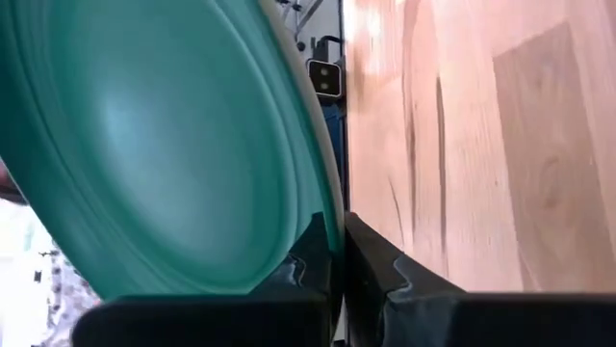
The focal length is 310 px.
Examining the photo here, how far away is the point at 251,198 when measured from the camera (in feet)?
0.429

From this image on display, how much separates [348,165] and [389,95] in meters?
0.094

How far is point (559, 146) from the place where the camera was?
0.558 ft

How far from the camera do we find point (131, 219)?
0.163 metres

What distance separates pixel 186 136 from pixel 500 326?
0.127 m

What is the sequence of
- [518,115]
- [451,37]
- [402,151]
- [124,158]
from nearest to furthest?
[124,158] → [518,115] → [451,37] → [402,151]

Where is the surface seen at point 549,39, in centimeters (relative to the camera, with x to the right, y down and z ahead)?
(14.0, -7.8, 17.8)

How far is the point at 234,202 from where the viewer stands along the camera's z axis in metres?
0.135

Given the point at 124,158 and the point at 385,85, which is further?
the point at 385,85

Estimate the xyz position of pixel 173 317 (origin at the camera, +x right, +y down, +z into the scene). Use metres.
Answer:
(-0.015, 0.016, 0.034)

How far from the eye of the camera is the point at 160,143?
0.141 meters

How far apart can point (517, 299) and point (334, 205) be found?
0.162 ft

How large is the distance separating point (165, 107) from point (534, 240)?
0.681 ft

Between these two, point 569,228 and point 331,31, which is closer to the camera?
point 569,228

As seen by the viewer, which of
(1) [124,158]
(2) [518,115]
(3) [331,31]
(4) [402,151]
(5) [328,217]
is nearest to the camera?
(5) [328,217]

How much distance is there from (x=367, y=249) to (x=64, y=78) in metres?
0.166

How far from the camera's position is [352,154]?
362 mm

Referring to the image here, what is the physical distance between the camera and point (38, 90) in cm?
15.7

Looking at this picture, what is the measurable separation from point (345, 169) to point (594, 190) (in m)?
0.244

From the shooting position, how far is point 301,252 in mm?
72

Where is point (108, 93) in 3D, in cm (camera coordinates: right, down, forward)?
(-9.2, -3.7, 14.4)

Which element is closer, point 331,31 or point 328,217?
point 328,217

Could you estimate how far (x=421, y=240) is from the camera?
10.14 inches
